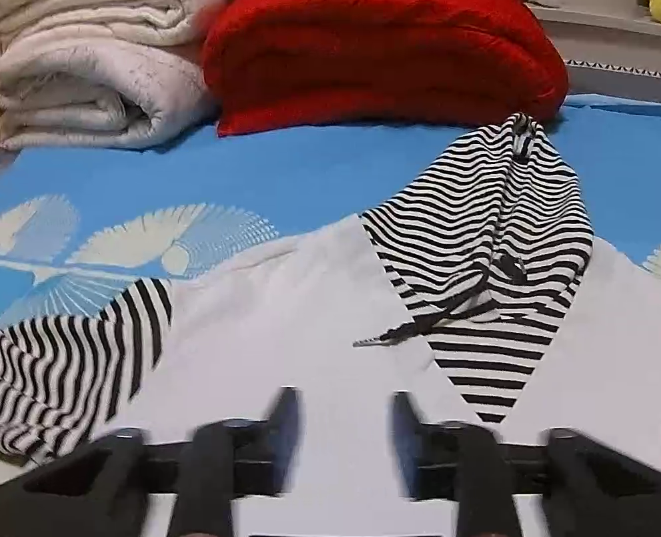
Of the two, the blue fan-print bedsheet located at <251, 177> and pixel <33, 411>, which one is farther back?
A: pixel <33, 411>
B: the blue fan-print bedsheet located at <251, 177>
B
hey which is further back, pixel <123, 199> or pixel <430, 246>
A: pixel <430, 246>
B: pixel <123, 199>
B
Estimate the true distance between the blue fan-print bedsheet located at <251, 177> and pixel <123, 199>.
A: 0.19 meters
B: 0.35 meters
A
does the camera sit more than 1 meter from pixel <186, 23>
A: No
B: Yes
A
